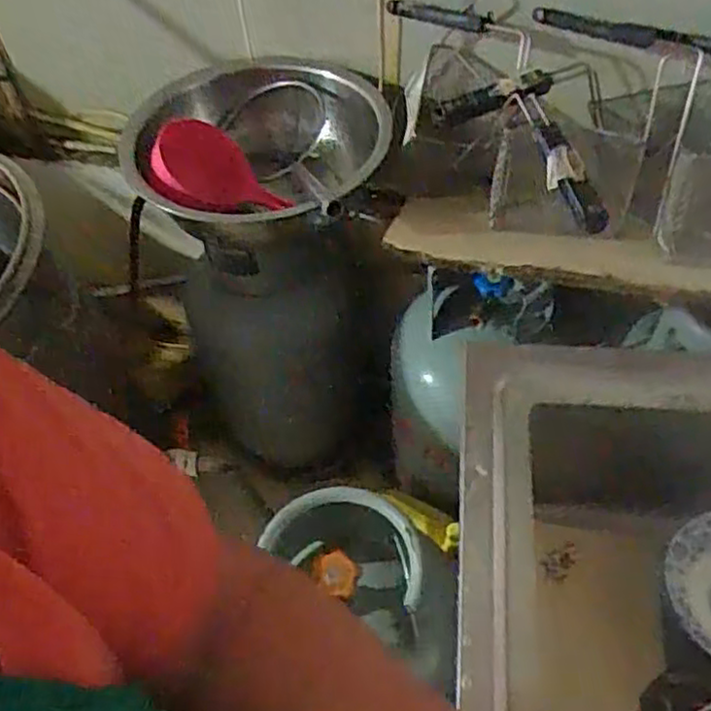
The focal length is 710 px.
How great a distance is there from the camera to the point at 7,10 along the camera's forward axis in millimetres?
1328

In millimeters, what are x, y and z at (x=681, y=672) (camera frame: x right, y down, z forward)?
(360, 351, 788)

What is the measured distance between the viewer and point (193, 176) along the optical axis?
112.2 cm

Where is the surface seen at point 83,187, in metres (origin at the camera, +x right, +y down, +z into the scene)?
(-0.594, -0.365, 1.555)

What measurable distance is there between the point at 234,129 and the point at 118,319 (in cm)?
78.6

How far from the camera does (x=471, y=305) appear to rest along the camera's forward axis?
112.1 centimetres

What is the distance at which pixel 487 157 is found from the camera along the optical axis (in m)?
1.024

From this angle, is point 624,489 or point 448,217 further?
point 448,217

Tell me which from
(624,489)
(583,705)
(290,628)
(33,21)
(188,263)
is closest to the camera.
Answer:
(290,628)

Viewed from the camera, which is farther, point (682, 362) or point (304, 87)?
point (304, 87)

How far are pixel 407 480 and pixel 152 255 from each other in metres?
0.814

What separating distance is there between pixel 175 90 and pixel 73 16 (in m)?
0.329

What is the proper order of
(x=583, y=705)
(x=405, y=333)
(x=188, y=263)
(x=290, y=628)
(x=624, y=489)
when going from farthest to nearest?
(x=188, y=263) > (x=405, y=333) > (x=624, y=489) > (x=583, y=705) > (x=290, y=628)

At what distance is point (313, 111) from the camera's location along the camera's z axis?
114.0 cm

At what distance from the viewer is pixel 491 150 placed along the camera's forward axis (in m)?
1.006

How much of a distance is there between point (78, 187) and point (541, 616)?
1.291m

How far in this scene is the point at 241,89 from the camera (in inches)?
44.75

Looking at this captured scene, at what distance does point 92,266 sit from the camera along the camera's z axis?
1725 mm

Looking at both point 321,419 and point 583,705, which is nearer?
point 583,705

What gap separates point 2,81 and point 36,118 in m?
0.088

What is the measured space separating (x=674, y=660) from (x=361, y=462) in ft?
2.091

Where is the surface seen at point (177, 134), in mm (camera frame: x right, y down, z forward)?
(-270, -335, 1080)

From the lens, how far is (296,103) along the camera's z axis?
1.127m
